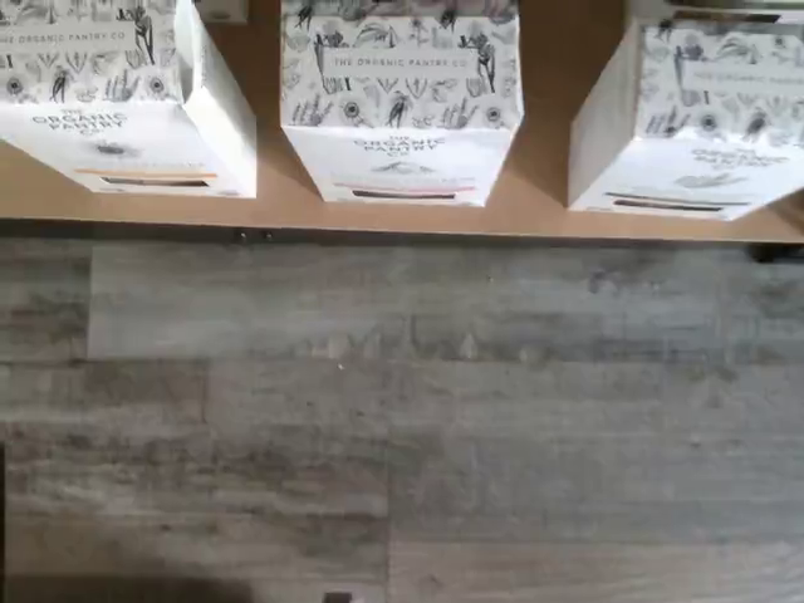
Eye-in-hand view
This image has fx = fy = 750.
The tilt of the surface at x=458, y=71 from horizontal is 6 degrees.
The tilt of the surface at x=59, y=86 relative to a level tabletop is 9 degrees.
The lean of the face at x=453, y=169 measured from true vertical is 1 degree.
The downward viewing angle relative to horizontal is 85 degrees.
